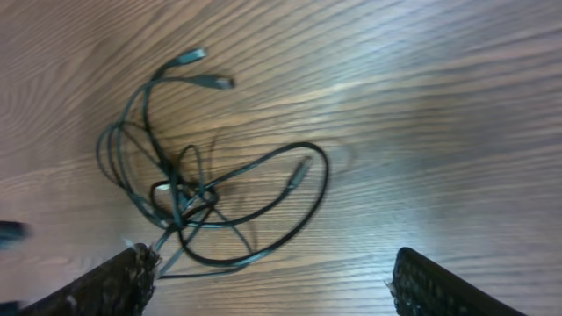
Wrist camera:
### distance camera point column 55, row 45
around 356 mm

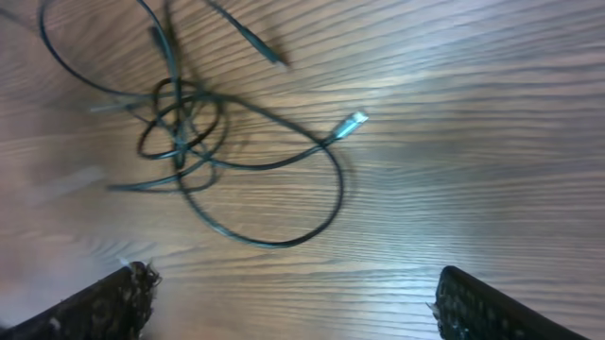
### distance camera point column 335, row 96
around 257 mm

